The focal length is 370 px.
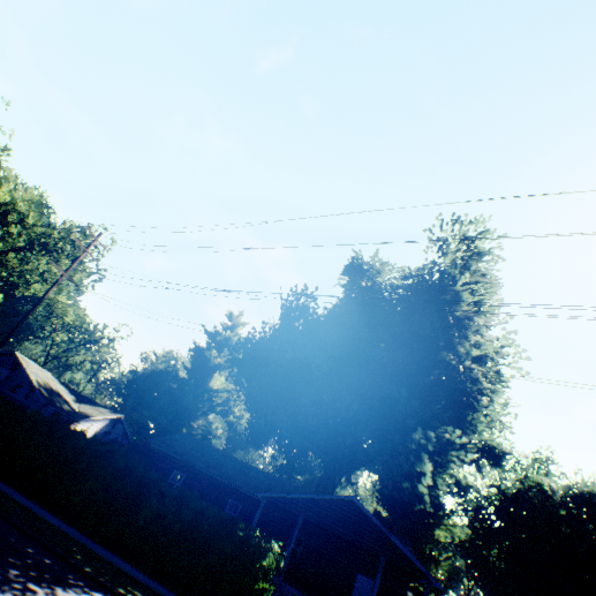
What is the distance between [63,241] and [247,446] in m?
52.3

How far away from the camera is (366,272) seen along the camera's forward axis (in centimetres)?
3803

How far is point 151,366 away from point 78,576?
62.7 meters

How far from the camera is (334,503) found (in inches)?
914

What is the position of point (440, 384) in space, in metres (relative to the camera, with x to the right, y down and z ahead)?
(12.65, 7.84, 34.26)

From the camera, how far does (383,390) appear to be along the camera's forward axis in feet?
87.0

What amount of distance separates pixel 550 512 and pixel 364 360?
3824 centimetres

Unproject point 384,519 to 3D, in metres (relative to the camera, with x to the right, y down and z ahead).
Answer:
(7.82, 20.53, 35.16)

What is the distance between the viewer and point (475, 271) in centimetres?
3093

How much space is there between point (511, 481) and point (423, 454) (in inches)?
1425

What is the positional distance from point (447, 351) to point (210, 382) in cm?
2972

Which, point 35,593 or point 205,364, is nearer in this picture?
point 35,593

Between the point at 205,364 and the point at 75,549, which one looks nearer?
the point at 75,549

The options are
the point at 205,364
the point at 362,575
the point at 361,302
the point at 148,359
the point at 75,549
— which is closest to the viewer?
the point at 75,549

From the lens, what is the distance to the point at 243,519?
1064 inches

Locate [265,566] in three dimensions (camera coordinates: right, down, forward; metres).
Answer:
(-1.25, 10.03, 13.86)

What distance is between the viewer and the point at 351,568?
25496 millimetres

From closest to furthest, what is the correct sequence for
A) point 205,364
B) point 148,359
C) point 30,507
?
point 30,507 → point 205,364 → point 148,359

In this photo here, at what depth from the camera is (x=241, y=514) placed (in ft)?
89.2

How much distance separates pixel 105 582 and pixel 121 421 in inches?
1197

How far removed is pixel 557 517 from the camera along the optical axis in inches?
1762

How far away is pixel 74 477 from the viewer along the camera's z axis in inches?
607

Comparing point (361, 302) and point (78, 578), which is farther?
point (361, 302)
